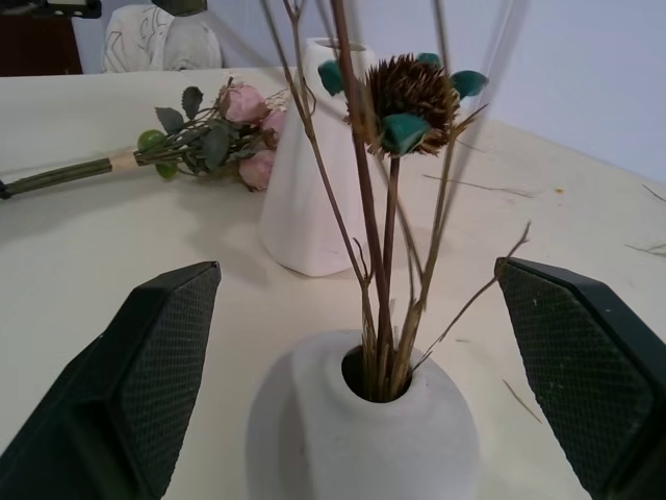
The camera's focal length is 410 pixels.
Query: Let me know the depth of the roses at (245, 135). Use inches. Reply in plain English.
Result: Judging by eye, the roses at (245, 135) are 13.7 inches from the camera.
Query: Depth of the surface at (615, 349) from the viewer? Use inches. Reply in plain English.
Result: The range from the camera to the surface at (615, 349) is 2.5 inches.
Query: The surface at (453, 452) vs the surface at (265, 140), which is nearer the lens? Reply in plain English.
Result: The nearer to the camera, of the surface at (453, 452) and the surface at (265, 140), is the surface at (453, 452).
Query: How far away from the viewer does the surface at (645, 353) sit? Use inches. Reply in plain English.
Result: Judging by eye, the surface at (645, 353) is 2.4 inches from the camera.
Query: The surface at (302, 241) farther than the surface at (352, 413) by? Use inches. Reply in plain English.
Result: The depth gap between the surface at (352, 413) and the farther surface at (302, 241) is 6.8 inches.
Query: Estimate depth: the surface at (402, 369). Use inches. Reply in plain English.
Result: The distance from the camera to the surface at (402, 369) comes out to 4.6 inches.
